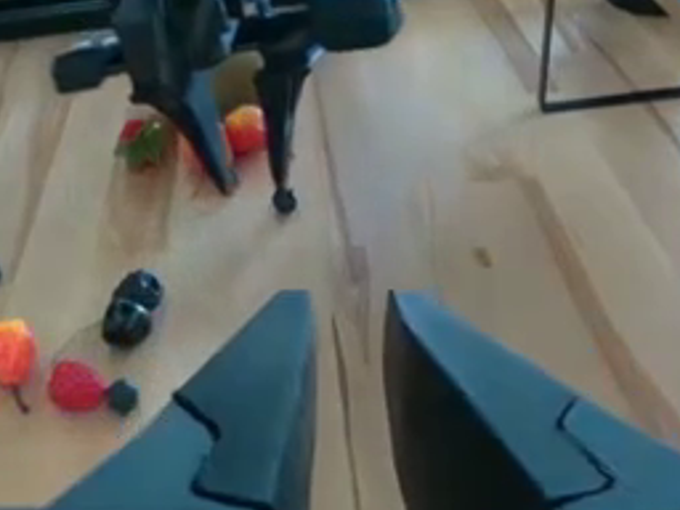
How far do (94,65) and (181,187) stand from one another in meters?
0.112

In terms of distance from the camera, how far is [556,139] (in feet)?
1.795

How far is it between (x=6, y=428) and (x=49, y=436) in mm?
22

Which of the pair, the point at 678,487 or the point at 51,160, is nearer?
the point at 678,487

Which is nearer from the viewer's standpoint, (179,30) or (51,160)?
(179,30)

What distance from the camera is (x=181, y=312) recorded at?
17.59 inches

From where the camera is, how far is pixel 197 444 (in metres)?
0.067

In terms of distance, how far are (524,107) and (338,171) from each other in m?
0.139

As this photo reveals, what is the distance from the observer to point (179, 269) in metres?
0.472

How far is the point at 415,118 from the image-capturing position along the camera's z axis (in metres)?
0.581

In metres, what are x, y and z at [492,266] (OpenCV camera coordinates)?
(0.079, 0.005, 0.456)

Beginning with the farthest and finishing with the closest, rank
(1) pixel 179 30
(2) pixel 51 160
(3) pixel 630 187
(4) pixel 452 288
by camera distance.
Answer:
(2) pixel 51 160
(3) pixel 630 187
(4) pixel 452 288
(1) pixel 179 30

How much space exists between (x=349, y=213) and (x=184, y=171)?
119 mm

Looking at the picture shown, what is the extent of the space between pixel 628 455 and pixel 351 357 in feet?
1.145

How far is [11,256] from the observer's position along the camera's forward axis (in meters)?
0.494

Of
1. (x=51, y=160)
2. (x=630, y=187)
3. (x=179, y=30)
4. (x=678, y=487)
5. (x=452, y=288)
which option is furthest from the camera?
(x=51, y=160)

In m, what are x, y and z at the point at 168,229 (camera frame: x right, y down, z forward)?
(-0.101, -0.015, 0.501)

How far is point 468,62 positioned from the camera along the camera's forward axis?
2.091 ft

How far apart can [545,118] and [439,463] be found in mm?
511

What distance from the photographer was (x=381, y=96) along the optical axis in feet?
1.994

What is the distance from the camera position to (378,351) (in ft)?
1.365

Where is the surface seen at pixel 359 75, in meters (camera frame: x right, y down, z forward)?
(0.014, -0.133, 0.632)
